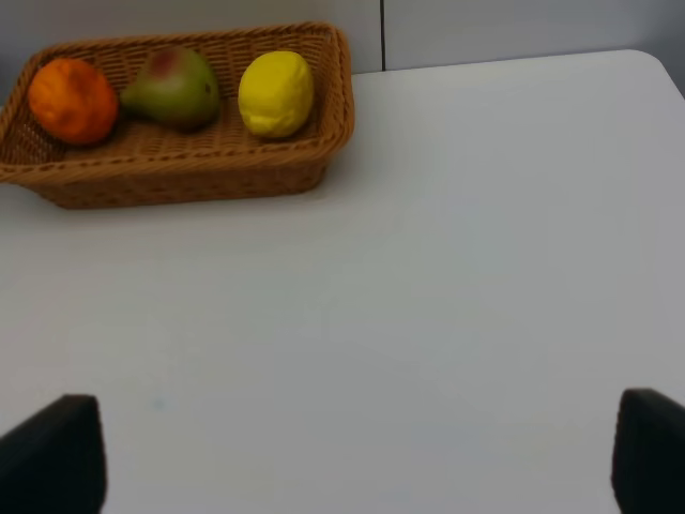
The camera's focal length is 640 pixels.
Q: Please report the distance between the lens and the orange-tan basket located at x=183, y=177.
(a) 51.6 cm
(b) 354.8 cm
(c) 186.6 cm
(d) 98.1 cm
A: a
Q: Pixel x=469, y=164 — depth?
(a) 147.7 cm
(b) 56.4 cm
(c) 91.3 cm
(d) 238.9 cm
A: b
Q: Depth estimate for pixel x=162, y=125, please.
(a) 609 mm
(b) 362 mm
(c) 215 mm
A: a
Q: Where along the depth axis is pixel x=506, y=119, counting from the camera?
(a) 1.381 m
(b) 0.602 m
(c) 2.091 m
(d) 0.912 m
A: b
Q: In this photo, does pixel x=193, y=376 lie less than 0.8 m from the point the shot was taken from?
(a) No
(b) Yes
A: b
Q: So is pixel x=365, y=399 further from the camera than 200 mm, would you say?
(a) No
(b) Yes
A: b
